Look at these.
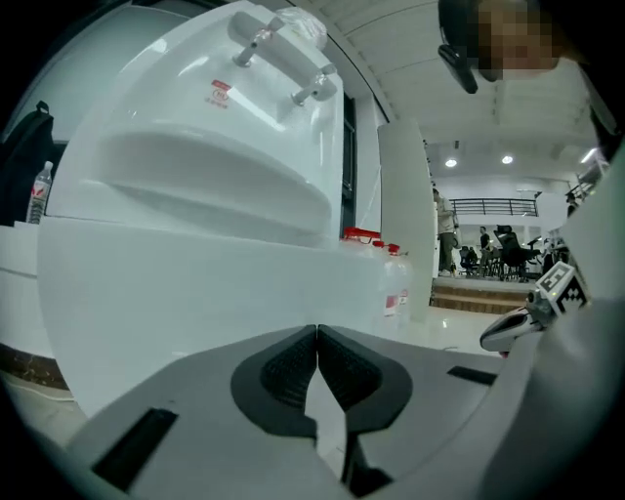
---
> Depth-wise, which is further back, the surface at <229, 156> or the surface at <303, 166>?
The surface at <303, 166>.
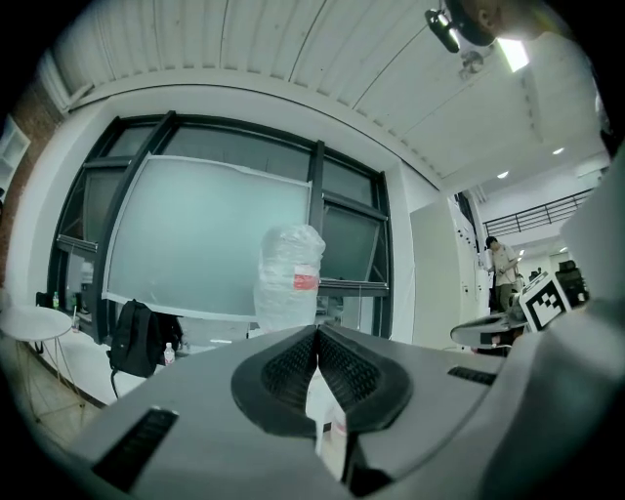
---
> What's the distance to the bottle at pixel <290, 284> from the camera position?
Approximately 51.3cm.
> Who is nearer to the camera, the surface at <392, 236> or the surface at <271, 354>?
The surface at <271, 354>.
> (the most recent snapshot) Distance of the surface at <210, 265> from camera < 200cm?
Yes.
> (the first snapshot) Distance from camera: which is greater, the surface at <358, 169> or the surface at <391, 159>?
The surface at <358, 169>.
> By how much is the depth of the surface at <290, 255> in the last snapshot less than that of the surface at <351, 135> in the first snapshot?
83.7cm.
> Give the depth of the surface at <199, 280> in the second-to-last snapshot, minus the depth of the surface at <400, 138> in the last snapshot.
-135.8cm.
